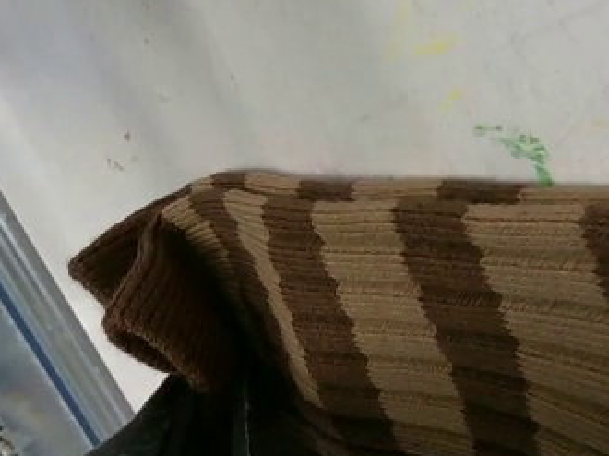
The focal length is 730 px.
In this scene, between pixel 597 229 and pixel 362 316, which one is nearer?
pixel 597 229

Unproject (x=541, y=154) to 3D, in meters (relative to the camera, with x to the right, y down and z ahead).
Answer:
(0.025, -0.008, 0.079)

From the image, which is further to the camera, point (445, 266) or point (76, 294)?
point (76, 294)

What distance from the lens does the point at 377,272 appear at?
9.5 centimetres

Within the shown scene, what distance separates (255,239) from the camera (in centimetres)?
11.1

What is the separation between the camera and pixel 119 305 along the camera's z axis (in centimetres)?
11.9

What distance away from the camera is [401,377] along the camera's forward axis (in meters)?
0.10

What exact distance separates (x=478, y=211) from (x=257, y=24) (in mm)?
43

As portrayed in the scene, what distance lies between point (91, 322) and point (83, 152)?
95 millimetres

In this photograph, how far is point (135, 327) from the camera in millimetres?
117

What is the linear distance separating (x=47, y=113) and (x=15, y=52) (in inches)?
0.63

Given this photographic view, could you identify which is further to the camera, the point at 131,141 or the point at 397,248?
the point at 131,141

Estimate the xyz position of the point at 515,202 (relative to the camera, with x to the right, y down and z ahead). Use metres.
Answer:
(0.022, -0.003, 0.079)

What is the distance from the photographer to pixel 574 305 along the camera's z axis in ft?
0.25

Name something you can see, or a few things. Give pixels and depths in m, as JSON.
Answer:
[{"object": "sock", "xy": [508, 311], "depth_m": 0.082}]

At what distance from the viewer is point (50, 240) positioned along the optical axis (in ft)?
0.78

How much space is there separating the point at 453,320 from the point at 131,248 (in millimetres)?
66

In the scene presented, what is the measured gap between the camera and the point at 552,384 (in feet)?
0.27
